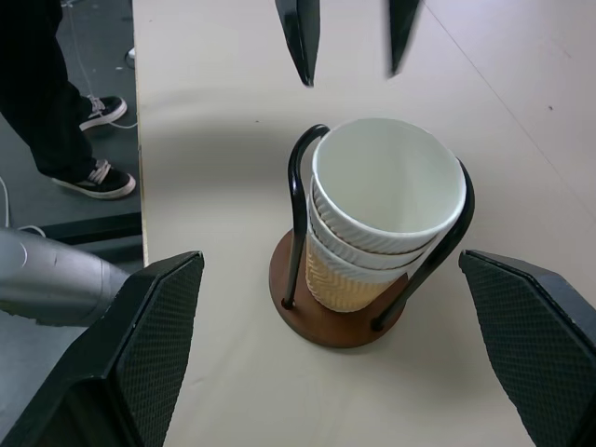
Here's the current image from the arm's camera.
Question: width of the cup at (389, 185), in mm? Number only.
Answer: 68

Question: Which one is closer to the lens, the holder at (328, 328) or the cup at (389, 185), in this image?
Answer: cup

